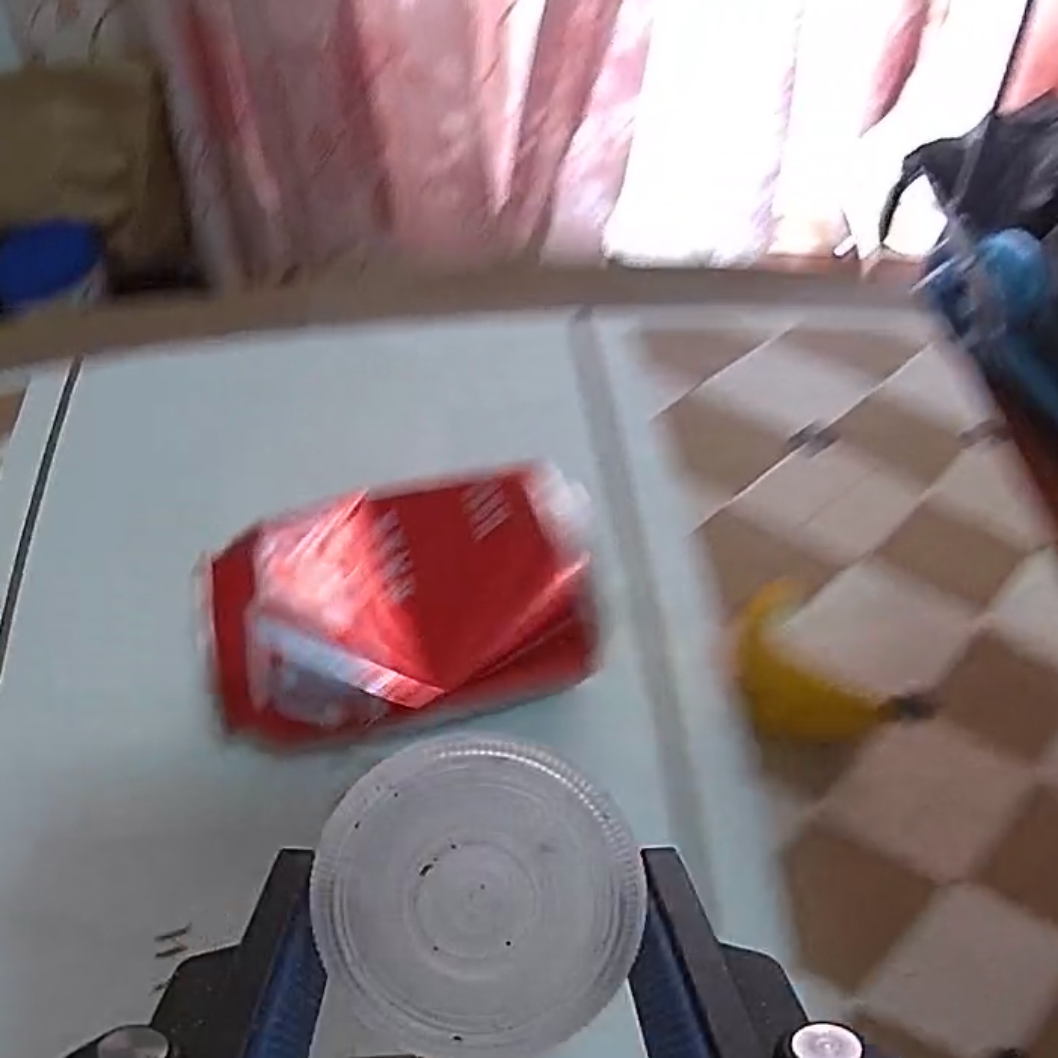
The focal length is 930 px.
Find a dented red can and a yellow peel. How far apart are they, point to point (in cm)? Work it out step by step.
Dented red can: at (403, 621), depth ≈ 24.1 cm
Yellow peel: at (793, 692), depth ≈ 25.8 cm
Gap in the image plane ≈ 11.3 cm
Depth gap = 25.8 − 24.1 = 1.7 cm
Straight-line distance = √(gap in the image plane² + depth gap²) = √(11.3² + 1.7²) = 11.4 cm
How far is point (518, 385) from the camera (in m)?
0.36
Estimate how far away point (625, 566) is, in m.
0.31
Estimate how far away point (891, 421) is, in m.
0.34
